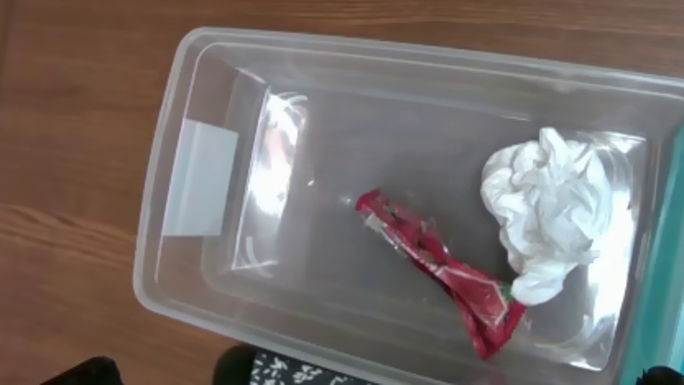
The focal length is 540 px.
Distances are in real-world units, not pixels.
What distance separates point (643, 213) from point (186, 69)? Answer in a sentence.
Measured in 3D, the distance from point (643, 213) to point (186, 69) is 31.2 centimetres.

camera to point (643, 213) distance pls
Answer in a sentence.
The range from the camera to point (643, 213) is 33.1 centimetres.

Tell me which of point (186, 69) and point (175, 4) sits nearer to the lens. Answer in a sentence.
Of point (186, 69) and point (175, 4), the lower depth value goes to point (186, 69).

